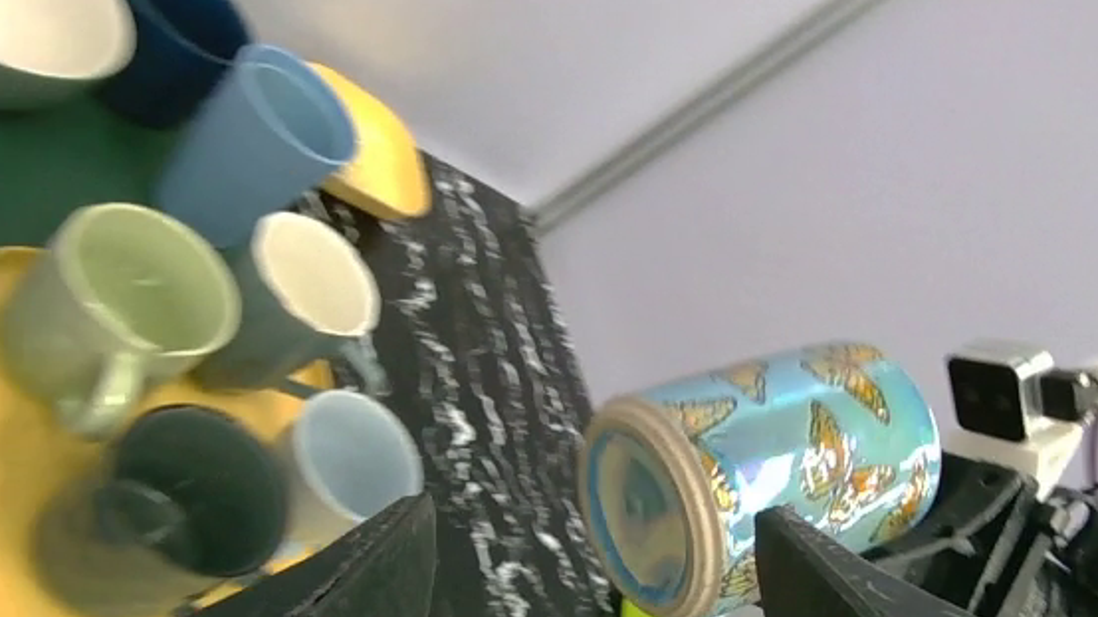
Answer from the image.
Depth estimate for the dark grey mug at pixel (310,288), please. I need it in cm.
around 44.8 cm
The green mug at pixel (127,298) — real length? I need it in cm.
around 11.6 cm
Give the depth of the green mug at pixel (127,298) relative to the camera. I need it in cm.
around 43.1 cm
